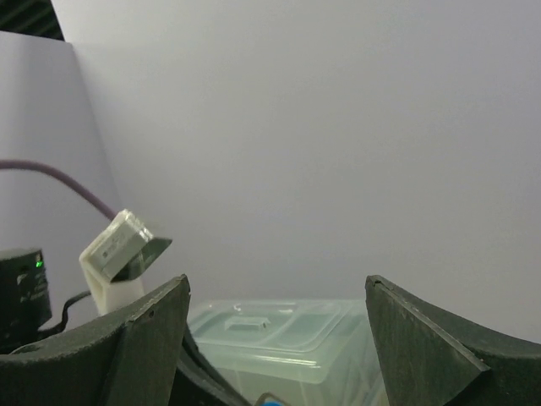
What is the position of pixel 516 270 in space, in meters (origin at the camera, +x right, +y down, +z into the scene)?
(0.424, 0.116, 0.611)

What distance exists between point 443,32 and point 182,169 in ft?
2.046

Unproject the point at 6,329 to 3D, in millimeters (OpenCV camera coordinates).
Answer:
(-167, 80, 234)

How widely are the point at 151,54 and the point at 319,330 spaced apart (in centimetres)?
73.5

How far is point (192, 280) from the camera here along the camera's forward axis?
3.156 ft

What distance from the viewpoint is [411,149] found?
655mm

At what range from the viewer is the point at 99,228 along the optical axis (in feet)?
3.161

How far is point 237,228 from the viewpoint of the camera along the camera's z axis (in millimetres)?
864

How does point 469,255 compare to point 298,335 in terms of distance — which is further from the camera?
point 469,255

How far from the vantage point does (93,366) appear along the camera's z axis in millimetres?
72

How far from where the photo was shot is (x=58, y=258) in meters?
0.858

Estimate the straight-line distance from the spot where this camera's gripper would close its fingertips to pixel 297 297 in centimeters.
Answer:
70.3

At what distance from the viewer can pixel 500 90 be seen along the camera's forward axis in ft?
1.882

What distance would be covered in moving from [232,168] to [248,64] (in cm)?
22.5

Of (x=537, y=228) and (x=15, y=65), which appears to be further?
(x=15, y=65)

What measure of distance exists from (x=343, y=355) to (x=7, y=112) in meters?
0.860

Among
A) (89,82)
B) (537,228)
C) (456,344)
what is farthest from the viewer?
(89,82)

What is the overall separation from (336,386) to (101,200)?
0.790m

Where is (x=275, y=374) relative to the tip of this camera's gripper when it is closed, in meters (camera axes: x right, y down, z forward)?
(0.003, 0.196, 0.328)

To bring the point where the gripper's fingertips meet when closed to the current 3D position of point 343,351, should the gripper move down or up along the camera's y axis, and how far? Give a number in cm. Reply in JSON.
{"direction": "down", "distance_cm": 16.6}

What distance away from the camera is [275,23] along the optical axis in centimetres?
73.1

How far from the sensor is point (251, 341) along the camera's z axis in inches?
21.49

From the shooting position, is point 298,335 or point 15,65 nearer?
point 298,335

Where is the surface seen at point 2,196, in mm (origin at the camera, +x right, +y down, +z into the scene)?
(-564, -13, 785)

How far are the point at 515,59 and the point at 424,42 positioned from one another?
0.463 feet

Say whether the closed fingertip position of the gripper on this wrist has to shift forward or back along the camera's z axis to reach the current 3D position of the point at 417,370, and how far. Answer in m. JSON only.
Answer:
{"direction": "back", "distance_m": 0.058}

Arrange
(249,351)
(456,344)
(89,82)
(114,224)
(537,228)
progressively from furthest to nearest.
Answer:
(89,82) > (537,228) > (249,351) > (114,224) > (456,344)
